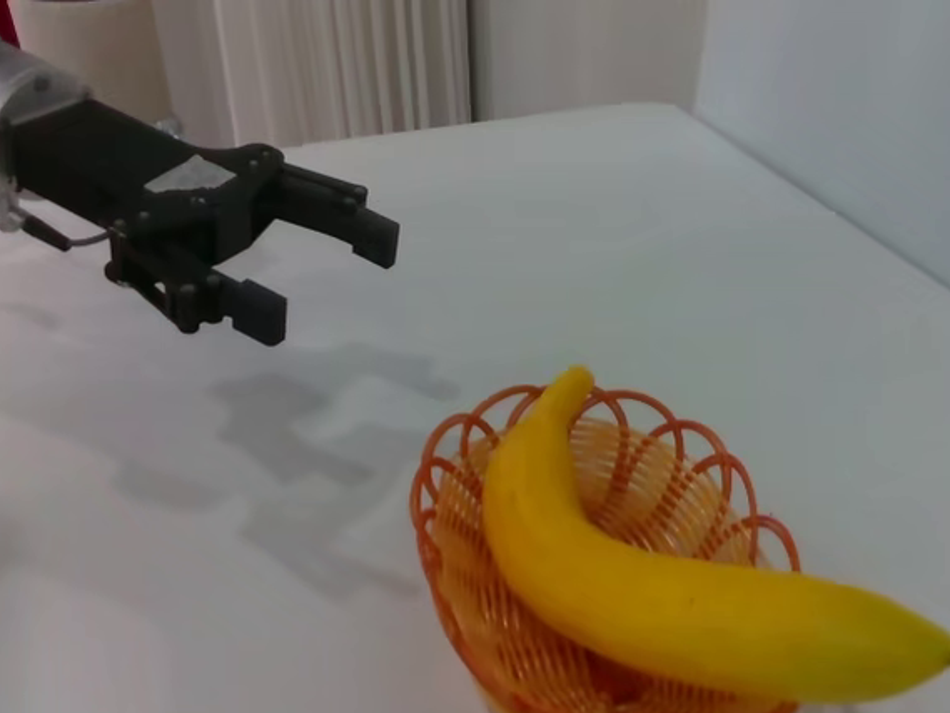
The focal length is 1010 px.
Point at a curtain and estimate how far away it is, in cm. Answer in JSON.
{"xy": [331, 67], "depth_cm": 142.7}
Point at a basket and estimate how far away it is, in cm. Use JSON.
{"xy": [485, 643], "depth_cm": 34.4}
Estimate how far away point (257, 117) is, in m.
1.414
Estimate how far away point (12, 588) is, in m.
0.382
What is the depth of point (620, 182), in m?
0.696
